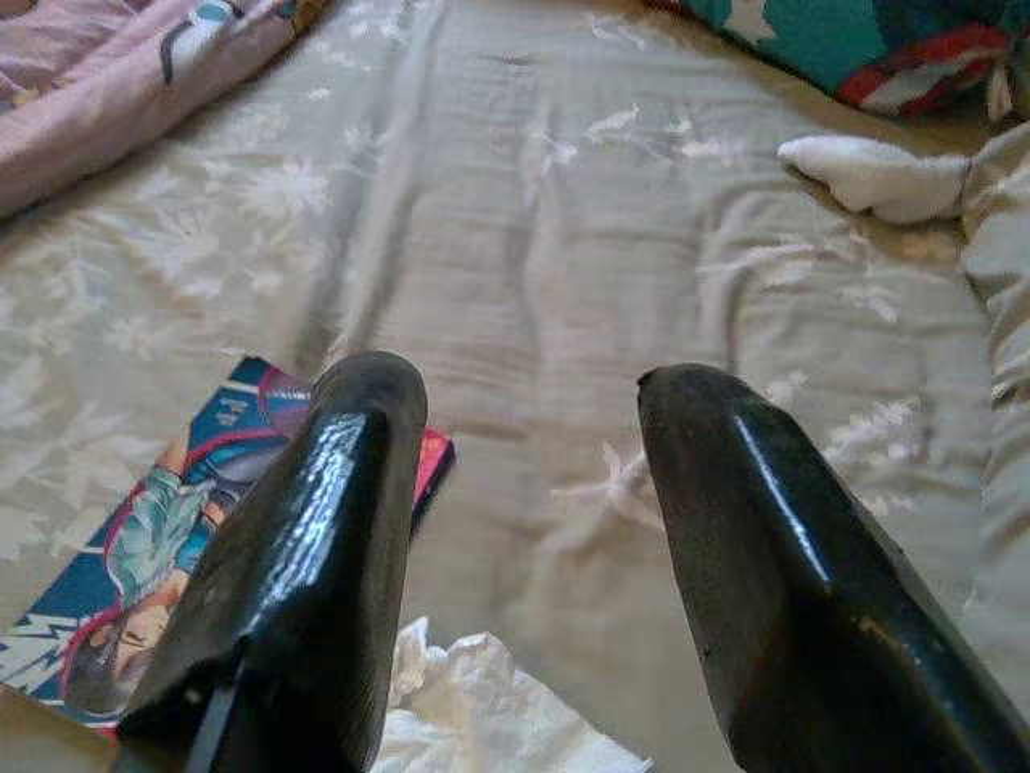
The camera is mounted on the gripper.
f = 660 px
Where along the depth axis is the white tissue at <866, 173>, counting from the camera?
54.2 centimetres

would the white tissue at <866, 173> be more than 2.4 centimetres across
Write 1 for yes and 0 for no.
1

